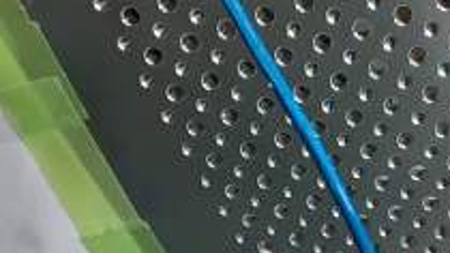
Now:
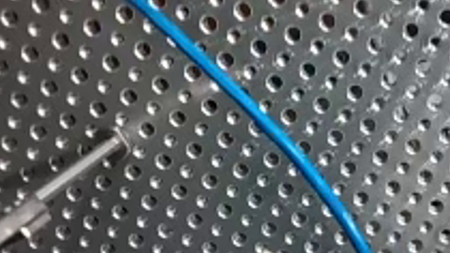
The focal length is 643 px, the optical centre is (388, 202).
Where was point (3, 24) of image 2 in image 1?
out of view
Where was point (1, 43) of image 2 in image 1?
out of view
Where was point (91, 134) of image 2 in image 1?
out of view
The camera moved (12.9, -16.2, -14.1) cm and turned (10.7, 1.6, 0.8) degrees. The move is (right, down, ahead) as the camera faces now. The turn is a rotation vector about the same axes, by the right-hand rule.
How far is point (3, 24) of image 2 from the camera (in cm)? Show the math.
Same point in image 1: out of view, so can't triangulate
Depth by eye ≈ 34.2 cm
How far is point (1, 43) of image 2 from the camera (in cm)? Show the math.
Same point in image 1: out of view, so can't triangulate
Depth by eye ≈ 34.8 cm
